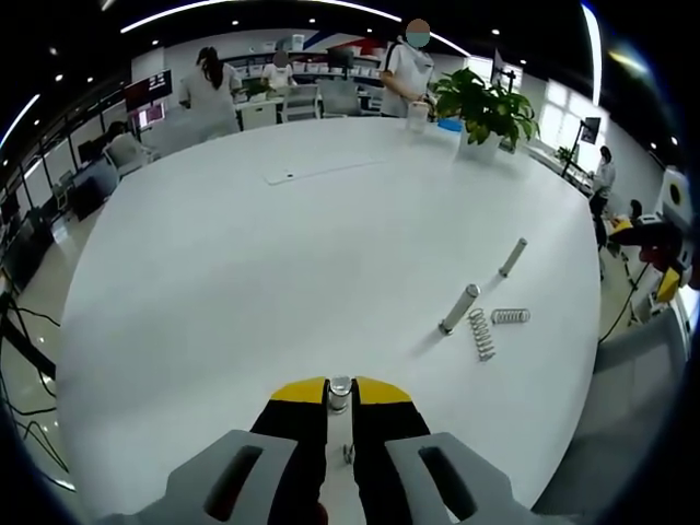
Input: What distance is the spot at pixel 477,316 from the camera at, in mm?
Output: Somewhere near 212 mm.
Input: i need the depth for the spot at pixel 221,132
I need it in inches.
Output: It's roughly 34.9 in from the lens.
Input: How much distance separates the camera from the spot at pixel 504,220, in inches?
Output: That's 14.3 in.
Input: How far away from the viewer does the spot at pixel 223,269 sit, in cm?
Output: About 24.0 cm from the camera.
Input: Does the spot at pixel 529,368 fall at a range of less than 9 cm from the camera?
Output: No.
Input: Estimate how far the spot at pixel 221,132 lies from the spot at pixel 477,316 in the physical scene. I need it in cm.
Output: Roughly 125.4 cm in a straight line.
